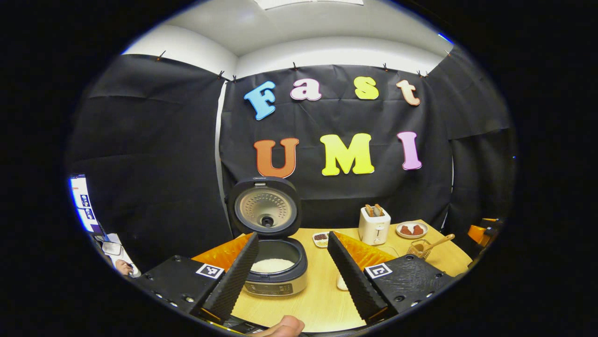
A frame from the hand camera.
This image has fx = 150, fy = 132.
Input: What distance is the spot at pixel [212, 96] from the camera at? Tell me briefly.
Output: I'd estimate 0.864 metres.
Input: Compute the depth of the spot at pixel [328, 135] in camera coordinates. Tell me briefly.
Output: The camera is 0.902 metres from the spot at pixel [328, 135].
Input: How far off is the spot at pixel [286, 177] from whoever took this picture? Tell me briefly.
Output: Estimated at 0.943 metres.
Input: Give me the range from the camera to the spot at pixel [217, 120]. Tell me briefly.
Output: 0.989 metres, roughly.
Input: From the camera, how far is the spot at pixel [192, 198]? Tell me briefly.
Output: Its depth is about 0.759 metres.
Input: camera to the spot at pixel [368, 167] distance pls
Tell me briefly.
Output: Approximately 0.856 metres.
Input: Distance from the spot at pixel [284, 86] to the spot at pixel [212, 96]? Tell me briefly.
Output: 0.556 metres or so.
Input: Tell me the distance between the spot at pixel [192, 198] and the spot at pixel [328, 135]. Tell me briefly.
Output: That's roughly 0.978 metres.
